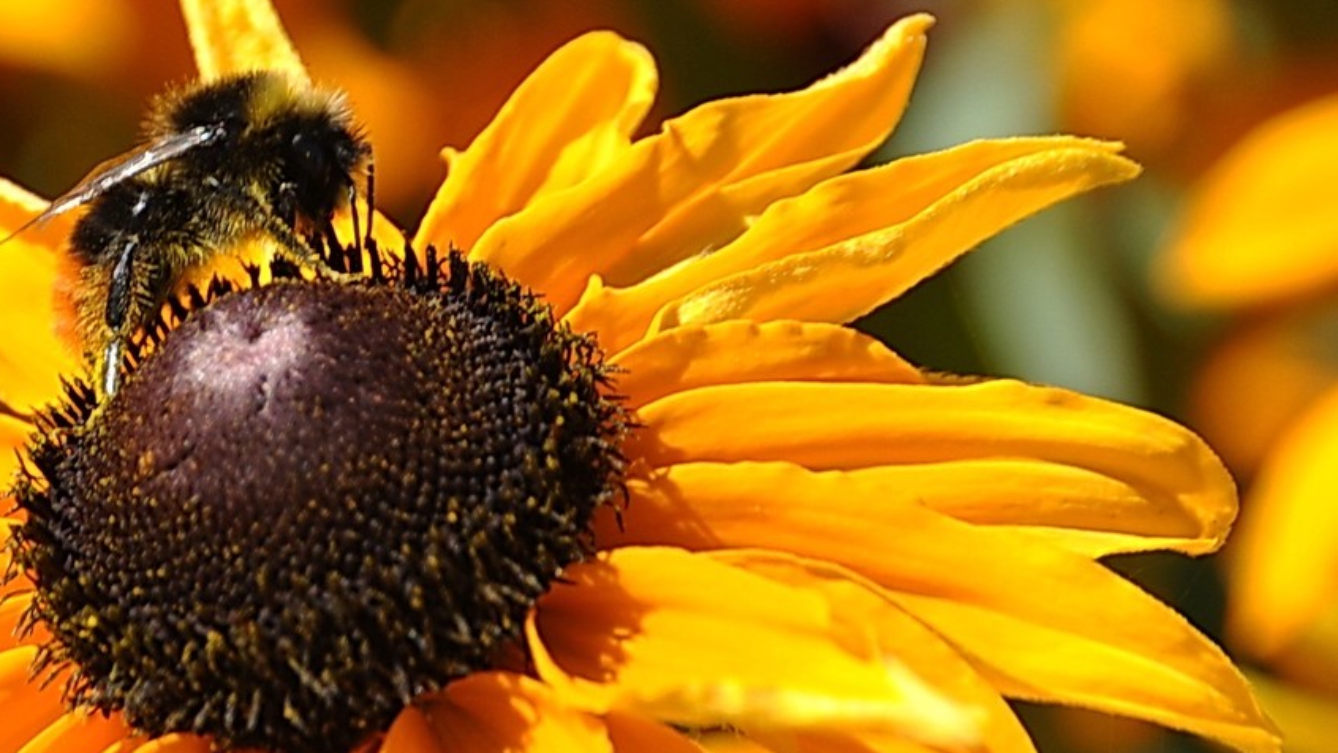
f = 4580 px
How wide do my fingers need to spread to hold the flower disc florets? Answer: Maybe 2.4 cm.
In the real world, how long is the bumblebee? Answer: 1.4 cm or so.
